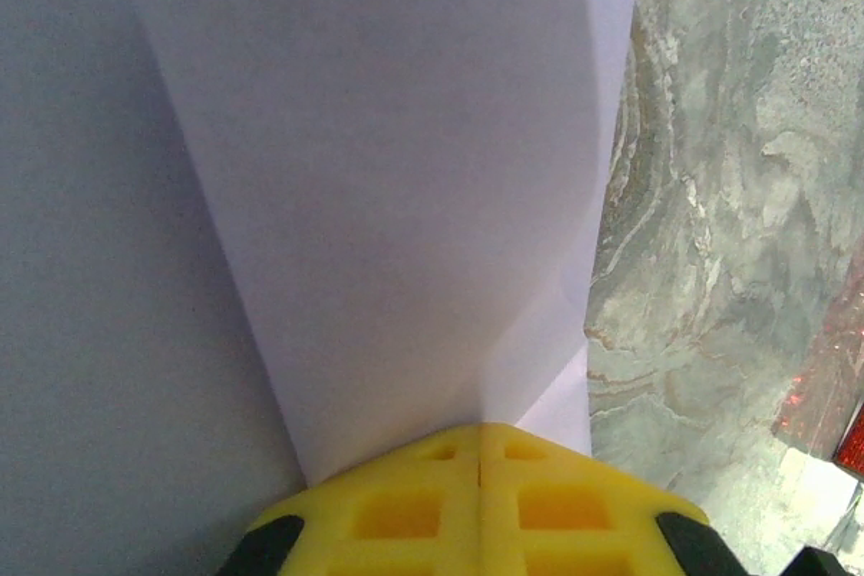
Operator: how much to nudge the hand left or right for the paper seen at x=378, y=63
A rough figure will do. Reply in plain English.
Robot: The left-right offset of the paper seen at x=378, y=63 with respect to the end effector is 11 millimeters left.
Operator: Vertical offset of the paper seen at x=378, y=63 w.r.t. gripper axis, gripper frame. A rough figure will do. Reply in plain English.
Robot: The gripper's vertical error to the paper seen at x=378, y=63, expressed in its own frame, is 63 millimeters up.
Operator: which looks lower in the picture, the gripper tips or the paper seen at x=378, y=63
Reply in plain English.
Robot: The gripper tips are lower in the picture.
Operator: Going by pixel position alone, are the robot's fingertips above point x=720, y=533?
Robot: Yes.
